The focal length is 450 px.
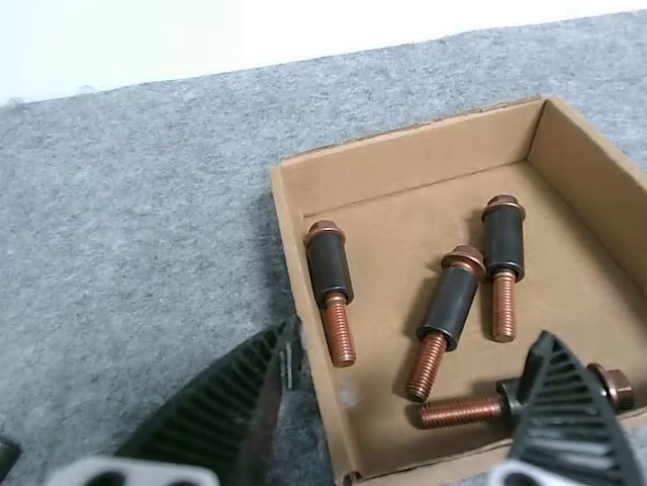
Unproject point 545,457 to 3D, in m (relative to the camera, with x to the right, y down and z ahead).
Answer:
(0.036, 0.036, 0.078)

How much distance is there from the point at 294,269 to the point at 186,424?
0.339 feet

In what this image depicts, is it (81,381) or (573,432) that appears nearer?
(573,432)

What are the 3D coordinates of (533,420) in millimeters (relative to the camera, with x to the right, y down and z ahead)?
(37, 33, 85)

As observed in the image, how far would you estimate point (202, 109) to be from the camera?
0.352m

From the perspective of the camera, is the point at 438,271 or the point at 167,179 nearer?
the point at 438,271

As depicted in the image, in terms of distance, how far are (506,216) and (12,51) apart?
40.0 centimetres

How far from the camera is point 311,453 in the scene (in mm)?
176

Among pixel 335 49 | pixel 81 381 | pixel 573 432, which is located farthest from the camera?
pixel 335 49

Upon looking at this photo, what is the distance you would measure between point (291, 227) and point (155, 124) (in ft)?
0.670

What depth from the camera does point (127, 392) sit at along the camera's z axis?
7.99 inches

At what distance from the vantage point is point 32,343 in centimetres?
22.7

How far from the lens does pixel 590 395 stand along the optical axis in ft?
0.294

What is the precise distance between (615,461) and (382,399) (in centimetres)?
11.7

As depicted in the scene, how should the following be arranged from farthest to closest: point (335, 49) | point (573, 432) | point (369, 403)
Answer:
point (335, 49) > point (369, 403) > point (573, 432)

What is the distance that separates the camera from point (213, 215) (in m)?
0.272

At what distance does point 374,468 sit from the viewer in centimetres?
16.9

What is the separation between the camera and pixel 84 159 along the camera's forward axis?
1.077 ft

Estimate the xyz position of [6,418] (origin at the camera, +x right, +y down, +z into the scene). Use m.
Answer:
(-0.146, 0.078, 0.201)

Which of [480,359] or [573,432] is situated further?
[480,359]

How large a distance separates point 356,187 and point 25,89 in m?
0.326

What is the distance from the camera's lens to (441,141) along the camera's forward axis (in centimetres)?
24.3

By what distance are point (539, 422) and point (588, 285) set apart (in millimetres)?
146
